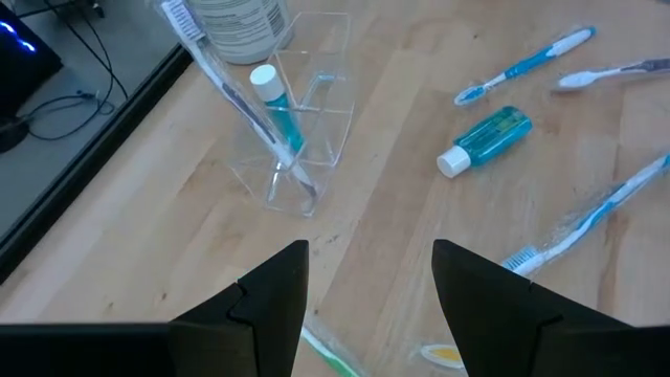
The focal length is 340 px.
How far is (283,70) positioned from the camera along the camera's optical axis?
0.410m

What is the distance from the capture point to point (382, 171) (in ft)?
1.058

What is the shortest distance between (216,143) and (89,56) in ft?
7.357

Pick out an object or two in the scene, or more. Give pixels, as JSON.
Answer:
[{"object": "clear holder", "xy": [307, 135]}]

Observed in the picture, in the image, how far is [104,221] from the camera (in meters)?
0.345

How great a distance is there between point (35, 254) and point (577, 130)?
21.30 inches

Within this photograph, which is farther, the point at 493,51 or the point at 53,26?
the point at 53,26

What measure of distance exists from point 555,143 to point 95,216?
0.458 m

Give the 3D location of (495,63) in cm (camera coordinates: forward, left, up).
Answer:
(36.5, -17.1, 13.9)

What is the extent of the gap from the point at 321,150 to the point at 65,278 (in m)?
0.275

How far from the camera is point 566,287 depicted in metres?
0.249

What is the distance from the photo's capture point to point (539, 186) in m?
0.290

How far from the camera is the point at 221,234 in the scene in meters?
0.317

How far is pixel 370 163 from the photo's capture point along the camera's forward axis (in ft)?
1.078

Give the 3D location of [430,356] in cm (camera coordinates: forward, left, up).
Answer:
(23.1, -6.4, -11.3)

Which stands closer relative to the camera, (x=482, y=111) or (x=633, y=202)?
(x=633, y=202)

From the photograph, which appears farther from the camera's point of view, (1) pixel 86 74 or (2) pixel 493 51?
(1) pixel 86 74

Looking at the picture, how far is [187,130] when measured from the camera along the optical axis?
388mm
